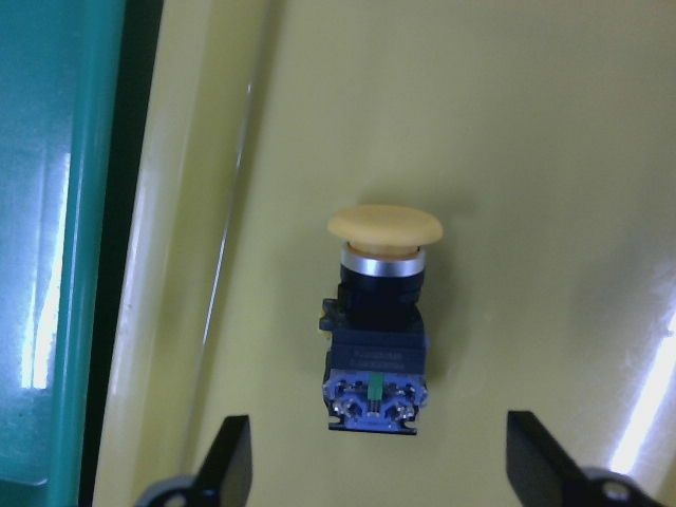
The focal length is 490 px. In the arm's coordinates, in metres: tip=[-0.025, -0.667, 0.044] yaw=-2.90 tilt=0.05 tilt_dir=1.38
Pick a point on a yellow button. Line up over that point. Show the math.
Yellow button: at (376, 229)
Where the gripper would land: (374, 407)
Gap right in the picture: about 0.001 m
Gap up in the picture: about 0.065 m
Picture right, in the arm's axes = (cos(yaw), sin(yaw)) = (cos(-2.90), sin(-2.90)) = (-0.971, -0.239)
Picture up, in the arm's axes = (-sin(yaw), cos(yaw)) = (0.239, -0.971)
Move = gap right * picture right + gap up * picture up = 0.001 * (-0.971, -0.239) + 0.065 * (0.239, -0.971) = (0.015, -0.063) m
Target = tip + move = (-0.025, -0.667) + (0.015, -0.063) = (-0.010, -0.730) m
Length of the move = sqrt(0.015^2 + (-0.063)^2) = 0.065 m
Already lined up (within 0.02 m)? 0.065 >= 0.02, so no
